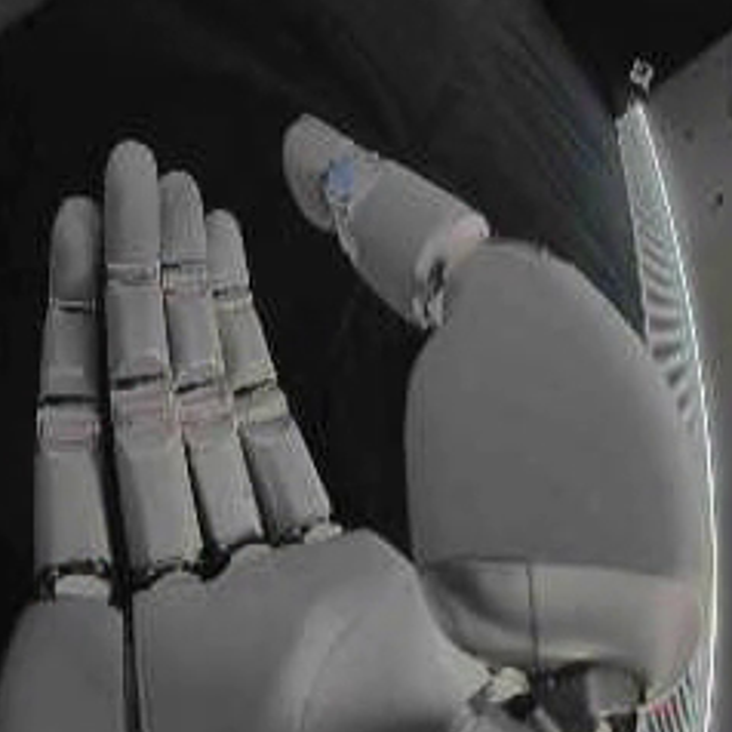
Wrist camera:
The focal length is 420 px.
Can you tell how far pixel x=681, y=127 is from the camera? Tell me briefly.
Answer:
It's about 1.92 m away.
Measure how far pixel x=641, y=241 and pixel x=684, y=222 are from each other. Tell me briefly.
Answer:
0.27 m or so.
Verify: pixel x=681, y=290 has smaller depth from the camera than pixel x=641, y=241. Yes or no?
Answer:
Yes
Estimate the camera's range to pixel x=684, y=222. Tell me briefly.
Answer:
Roughly 1.73 m from the viewpoint.
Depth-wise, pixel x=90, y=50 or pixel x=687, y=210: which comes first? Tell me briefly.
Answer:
That's pixel x=90, y=50.
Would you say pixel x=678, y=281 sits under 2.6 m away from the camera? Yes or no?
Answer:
Yes
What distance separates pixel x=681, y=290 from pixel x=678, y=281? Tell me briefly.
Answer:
Just about 0.05 m.
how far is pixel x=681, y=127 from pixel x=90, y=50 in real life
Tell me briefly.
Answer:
Just about 2.91 m.
